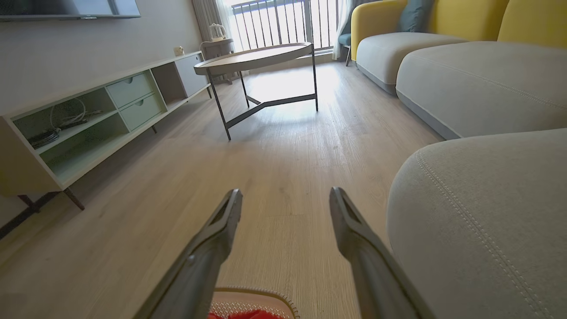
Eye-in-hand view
### Which is nearer in depth, the seat @ (487, 213) or the surface at (434, 218)?
A. the seat @ (487, 213) B. the surface at (434, 218)
A

### Which is further into the scene, the surface at (502, 17) or the surface at (472, 103)?
A. the surface at (502, 17) B. the surface at (472, 103)
A

### Is the surface at (89, 196) more distant from the camera than 70 cm?
A. Yes B. No
A

### Please report the distance between the lens and the surface at (425, 110).
A. 109 cm B. 66 cm
A

### What depth would a depth sensor at the camera report for the surface at (330, 137)?
A. 74 cm B. 43 cm C. 26 cm D. 125 cm
D

### I'd like the distance from the camera to the surface at (259, 40).
A. 179 cm B. 328 cm
B

